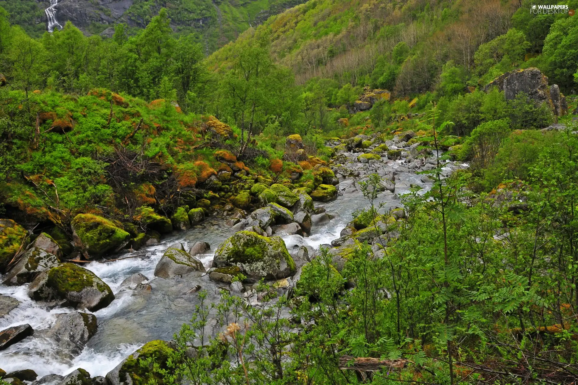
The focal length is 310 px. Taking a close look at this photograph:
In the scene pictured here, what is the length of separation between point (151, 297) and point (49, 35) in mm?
44289

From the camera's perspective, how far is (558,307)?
393 cm

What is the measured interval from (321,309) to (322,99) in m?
54.0

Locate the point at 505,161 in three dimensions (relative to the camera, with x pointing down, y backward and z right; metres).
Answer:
(-1.70, -17.03, 11.82)

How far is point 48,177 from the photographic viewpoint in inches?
618

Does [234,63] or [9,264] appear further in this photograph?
[234,63]

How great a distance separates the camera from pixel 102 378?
6723mm

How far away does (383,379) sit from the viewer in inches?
129

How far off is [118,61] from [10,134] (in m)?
21.0

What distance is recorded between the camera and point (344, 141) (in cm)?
5481

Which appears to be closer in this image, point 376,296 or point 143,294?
point 376,296

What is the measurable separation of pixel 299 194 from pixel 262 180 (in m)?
3.89

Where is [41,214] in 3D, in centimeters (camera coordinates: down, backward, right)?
(93, -1344, -1064)

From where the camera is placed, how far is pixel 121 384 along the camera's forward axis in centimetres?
656

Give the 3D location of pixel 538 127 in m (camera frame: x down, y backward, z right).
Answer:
(-6.08, -29.36, 23.50)

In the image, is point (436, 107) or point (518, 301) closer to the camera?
point (518, 301)

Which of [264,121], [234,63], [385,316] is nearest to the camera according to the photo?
[385,316]

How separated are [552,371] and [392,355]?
1.58 m

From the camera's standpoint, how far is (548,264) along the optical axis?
15.1ft

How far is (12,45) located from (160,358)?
33398 mm

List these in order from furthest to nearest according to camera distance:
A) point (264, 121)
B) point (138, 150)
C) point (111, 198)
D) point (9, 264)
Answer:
point (264, 121) → point (138, 150) → point (111, 198) → point (9, 264)

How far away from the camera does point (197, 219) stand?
1864 centimetres

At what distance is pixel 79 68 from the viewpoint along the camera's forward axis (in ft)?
118
